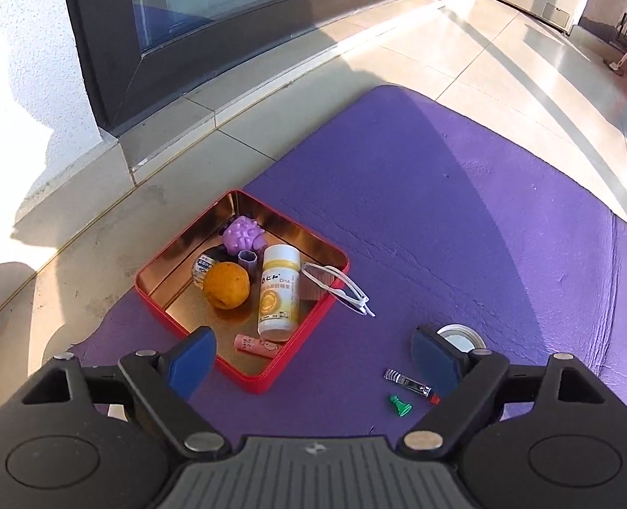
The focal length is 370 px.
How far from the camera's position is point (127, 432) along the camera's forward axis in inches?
2.29

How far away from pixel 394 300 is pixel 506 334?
165 mm

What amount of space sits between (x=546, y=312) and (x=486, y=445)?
0.528 metres

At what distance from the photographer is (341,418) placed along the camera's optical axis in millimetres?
379

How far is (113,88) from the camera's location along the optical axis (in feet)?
1.645

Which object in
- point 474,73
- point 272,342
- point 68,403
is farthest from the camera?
point 474,73

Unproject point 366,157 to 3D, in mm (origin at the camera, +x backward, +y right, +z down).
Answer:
(-618, 90, -165)

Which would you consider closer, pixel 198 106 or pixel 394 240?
pixel 394 240

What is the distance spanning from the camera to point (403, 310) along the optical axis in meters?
0.461

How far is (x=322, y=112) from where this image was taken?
28.08 inches

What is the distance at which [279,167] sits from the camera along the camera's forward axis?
585 mm

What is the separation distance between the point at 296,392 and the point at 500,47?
4.550 feet

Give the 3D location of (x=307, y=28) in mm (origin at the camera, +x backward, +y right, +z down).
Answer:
(-851, -16, -591)

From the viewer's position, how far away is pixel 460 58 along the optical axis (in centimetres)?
97.6

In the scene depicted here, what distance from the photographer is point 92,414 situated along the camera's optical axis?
6.1cm

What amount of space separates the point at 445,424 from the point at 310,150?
59.0 centimetres

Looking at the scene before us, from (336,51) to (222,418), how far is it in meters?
0.863

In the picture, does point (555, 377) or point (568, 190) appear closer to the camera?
point (555, 377)

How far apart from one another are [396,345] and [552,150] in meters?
0.682

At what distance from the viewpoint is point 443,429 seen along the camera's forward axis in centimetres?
6.2

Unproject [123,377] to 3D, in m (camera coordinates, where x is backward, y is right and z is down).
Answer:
(-0.087, -0.051, 0.034)

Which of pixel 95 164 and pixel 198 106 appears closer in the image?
pixel 95 164

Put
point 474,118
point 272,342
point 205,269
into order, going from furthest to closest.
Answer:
point 474,118
point 205,269
point 272,342
